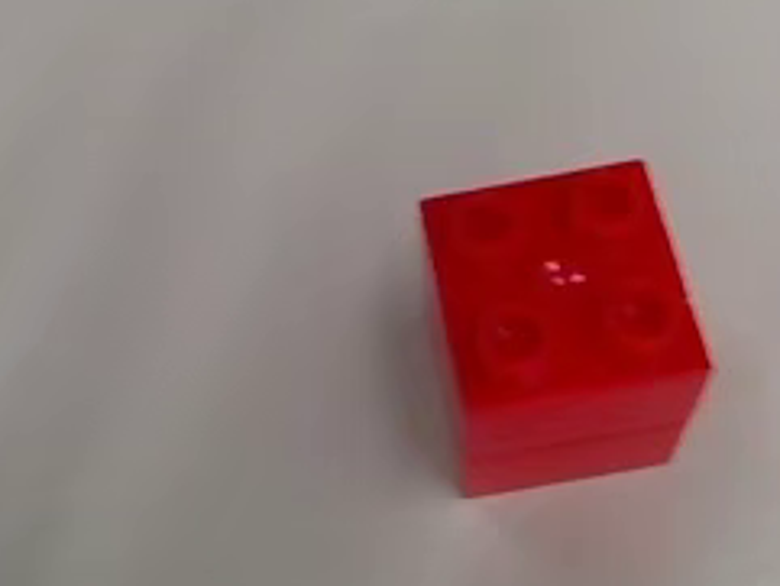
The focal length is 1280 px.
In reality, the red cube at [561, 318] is 3 centimetres wide.
